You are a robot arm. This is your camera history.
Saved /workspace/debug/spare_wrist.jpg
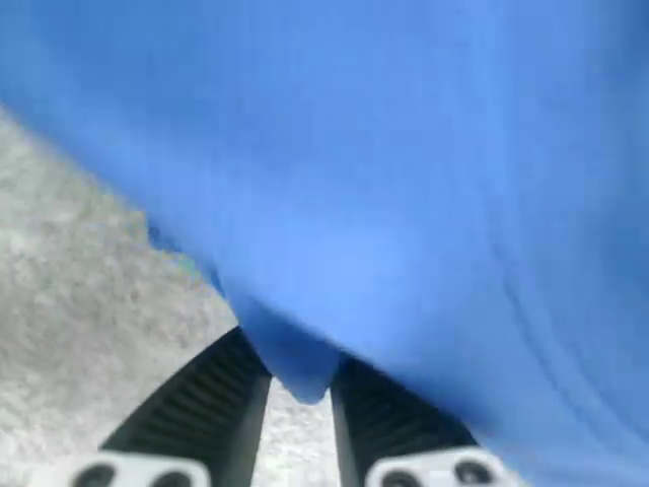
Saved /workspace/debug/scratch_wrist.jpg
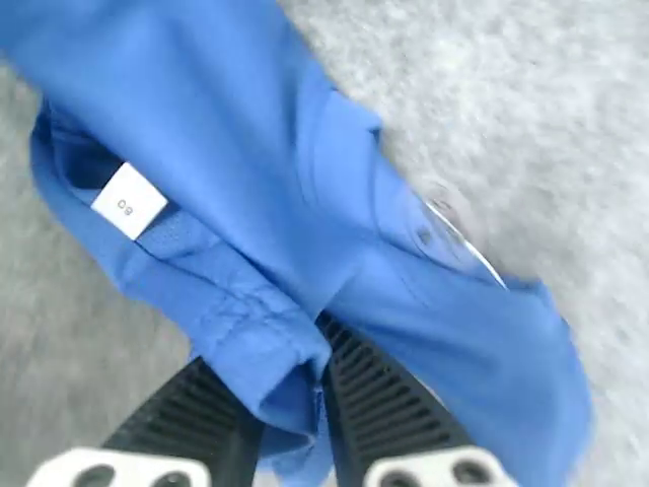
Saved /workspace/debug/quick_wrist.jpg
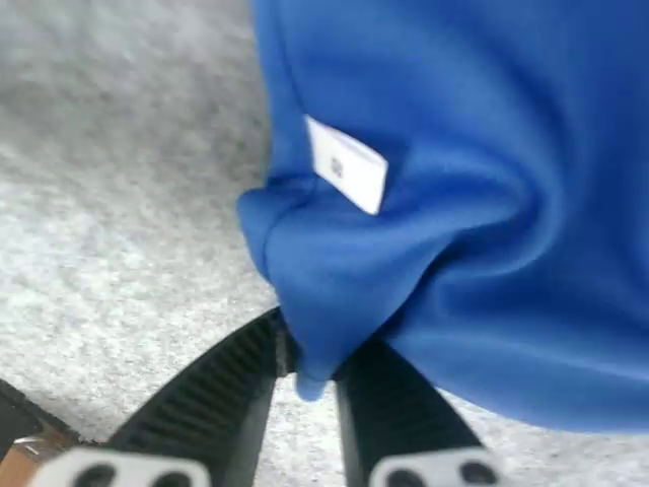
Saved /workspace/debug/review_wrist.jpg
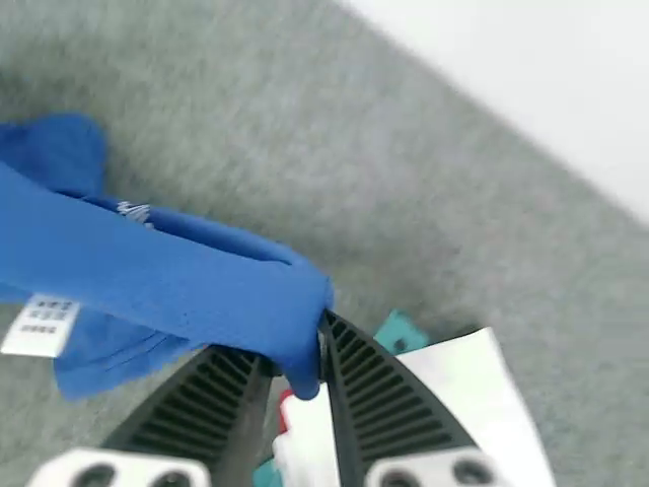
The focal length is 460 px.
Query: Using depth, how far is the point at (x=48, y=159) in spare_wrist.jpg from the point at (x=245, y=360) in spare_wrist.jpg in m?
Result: The segment joining the point at (x=48, y=159) in spare_wrist.jpg and the point at (x=245, y=360) in spare_wrist.jpg has a length of 0.068 metres.
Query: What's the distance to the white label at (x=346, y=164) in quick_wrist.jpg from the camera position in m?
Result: The camera is separated from the white label at (x=346, y=164) in quick_wrist.jpg by 0.087 metres.
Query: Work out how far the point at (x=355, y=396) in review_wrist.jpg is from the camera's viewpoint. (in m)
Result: The picture puts the point at (x=355, y=396) in review_wrist.jpg at a depth of 0.097 metres.
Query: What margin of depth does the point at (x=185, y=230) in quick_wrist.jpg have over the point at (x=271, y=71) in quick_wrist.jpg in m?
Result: The camera's distance to the point at (x=185, y=230) in quick_wrist.jpg is greater than its distance to the point at (x=271, y=71) in quick_wrist.jpg by 0.031 metres.
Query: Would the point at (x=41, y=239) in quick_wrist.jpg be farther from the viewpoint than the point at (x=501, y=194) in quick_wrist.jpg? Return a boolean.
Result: True
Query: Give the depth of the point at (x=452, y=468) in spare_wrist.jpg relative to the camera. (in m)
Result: The point at (x=452, y=468) in spare_wrist.jpg is at a depth of 0.074 metres.
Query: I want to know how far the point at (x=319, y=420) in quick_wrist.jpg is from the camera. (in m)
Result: Relative to the camera, the point at (x=319, y=420) in quick_wrist.jpg sits at a depth of 0.166 metres.
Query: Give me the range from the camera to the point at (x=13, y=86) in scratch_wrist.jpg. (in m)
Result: The estimated depth of the point at (x=13, y=86) in scratch_wrist.jpg from the camera is 0.157 metres.
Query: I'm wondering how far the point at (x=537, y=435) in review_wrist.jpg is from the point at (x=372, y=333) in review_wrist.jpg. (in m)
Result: The distance of the point at (x=372, y=333) in review_wrist.jpg from the point at (x=537, y=435) in review_wrist.jpg is about 0.186 metres.
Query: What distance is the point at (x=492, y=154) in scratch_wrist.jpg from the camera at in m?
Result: Seen from the camera, the point at (x=492, y=154) in scratch_wrist.jpg lies at a depth of 0.186 metres.
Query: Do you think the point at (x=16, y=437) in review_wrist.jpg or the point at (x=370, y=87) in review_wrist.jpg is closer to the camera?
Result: Looking at the point at (x=16, y=437) in review_wrist.jpg and the point at (x=370, y=87) in review_wrist.jpg, the camera sits closer to the point at (x=16, y=437) in review_wrist.jpg.
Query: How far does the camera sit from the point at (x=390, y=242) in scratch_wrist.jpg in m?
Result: The depth of the point at (x=390, y=242) in scratch_wrist.jpg is 0.161 metres.
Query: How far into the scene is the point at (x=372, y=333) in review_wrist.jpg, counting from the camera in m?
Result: The point at (x=372, y=333) in review_wrist.jpg is at a depth of 0.370 metres.
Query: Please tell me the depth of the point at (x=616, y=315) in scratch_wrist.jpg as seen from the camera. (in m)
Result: Seen from the camera, the point at (x=616, y=315) in scratch_wrist.jpg lies at a depth of 0.211 metres.
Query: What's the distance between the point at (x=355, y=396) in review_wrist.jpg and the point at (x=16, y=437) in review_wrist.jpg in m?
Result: As the crow flies, the point at (x=355, y=396) in review_wrist.jpg to the point at (x=16, y=437) in review_wrist.jpg is 0.278 metres.
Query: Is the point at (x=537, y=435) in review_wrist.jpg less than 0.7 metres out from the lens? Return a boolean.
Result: True
